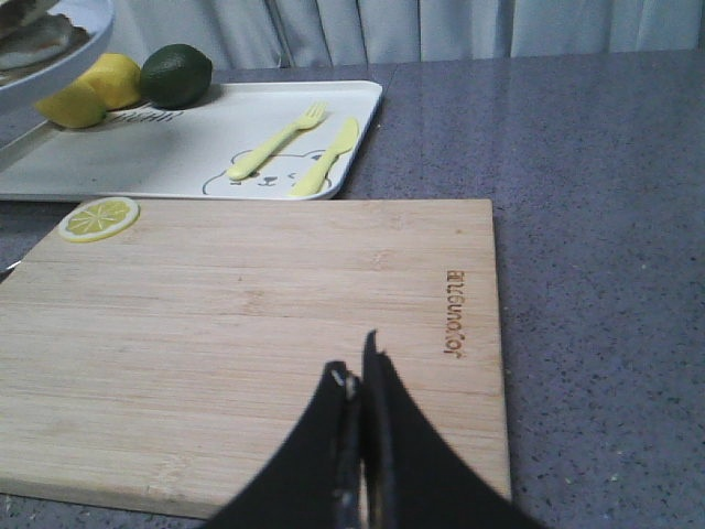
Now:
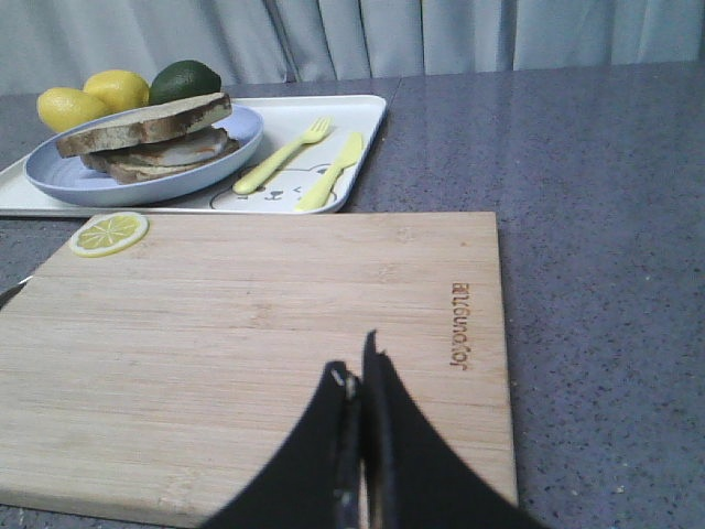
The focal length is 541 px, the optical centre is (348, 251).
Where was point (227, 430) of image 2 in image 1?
[217, 417]
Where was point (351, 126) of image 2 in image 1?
[347, 112]
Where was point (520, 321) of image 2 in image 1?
[515, 309]
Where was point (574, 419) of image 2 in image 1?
[568, 407]
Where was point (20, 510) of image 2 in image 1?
[7, 497]
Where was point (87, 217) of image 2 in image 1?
[78, 202]
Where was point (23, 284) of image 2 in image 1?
[11, 270]
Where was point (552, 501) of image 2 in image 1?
[545, 489]
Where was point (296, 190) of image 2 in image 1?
[290, 176]
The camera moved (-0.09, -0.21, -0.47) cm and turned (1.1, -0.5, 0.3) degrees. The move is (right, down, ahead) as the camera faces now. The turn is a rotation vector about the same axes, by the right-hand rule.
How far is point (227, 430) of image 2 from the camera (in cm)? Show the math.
Match in image 1: (217, 417)
Lens distortion: small
Without the rotation = (217, 417) rotated by (-1.1, 0.5, -0.3) degrees = (222, 429)
Parallax in x = 222 - 227 = -5 px, too small to triangulate
Estimated depth: about 26.3 cm
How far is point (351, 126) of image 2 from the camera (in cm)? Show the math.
Match in image 1: (347, 112)
Lens distortion: small
Without the rotation = (347, 112) rotated by (-1.1, 0.5, -0.3) degrees = (351, 123)
Parallax in y = 123 - 126 = -3 px, too small to triangulate
Estimated depth: about 59.5 cm
